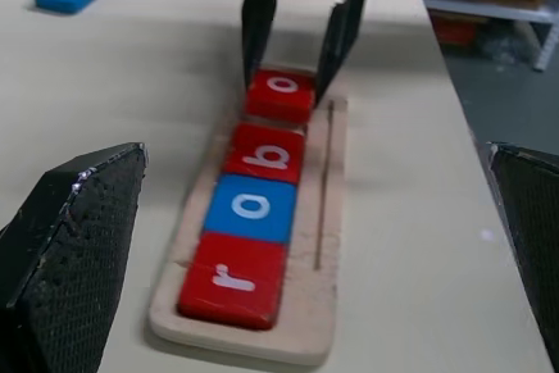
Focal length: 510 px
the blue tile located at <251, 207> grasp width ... 31 millimetres
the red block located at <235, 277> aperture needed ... 31 millimetres
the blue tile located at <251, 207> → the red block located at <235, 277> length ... 32 millimetres
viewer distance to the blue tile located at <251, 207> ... 194 millimetres
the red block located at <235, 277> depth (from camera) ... 169 millimetres
